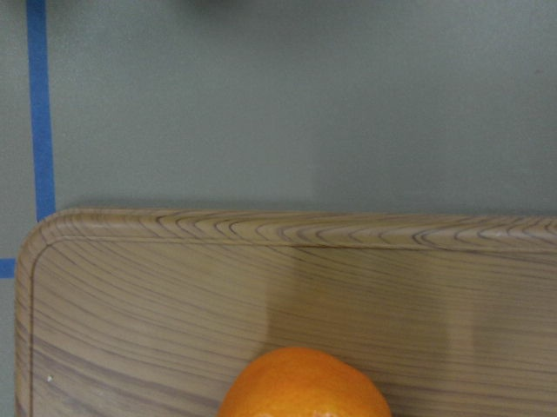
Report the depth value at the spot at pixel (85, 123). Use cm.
19.7 centimeters
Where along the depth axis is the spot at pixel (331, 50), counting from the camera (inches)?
7.5 inches
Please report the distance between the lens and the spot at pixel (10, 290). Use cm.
19.9 centimeters
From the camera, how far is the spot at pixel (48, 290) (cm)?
18.5 centimeters
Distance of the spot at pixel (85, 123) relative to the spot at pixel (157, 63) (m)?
0.046 meters
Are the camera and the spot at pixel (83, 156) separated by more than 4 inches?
yes
